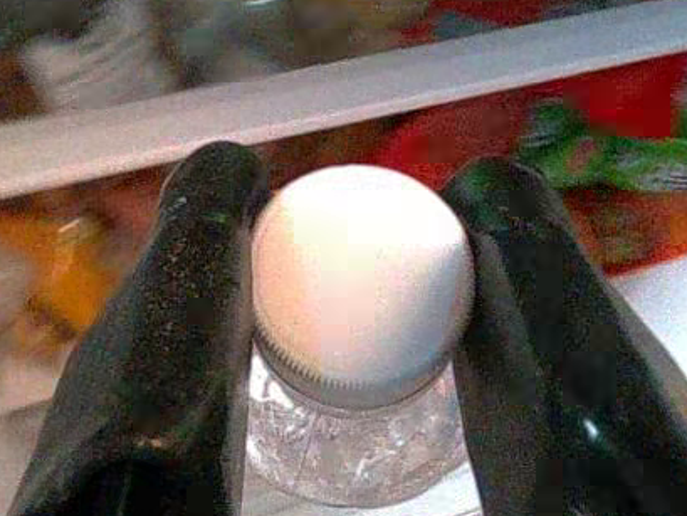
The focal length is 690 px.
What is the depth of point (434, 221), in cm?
8.3
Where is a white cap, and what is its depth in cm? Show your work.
Pixel: (363, 263)
Opposite edges: (362, 165), (362, 407)
Apparent span = 407 − 165 = 242 px
True span ≈ 2.9 cm
Distance = focal length × true span / apparent span = 690 × 2.9 / 242 = 8.3 cm
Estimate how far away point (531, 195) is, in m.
0.086
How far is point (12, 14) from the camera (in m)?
0.376
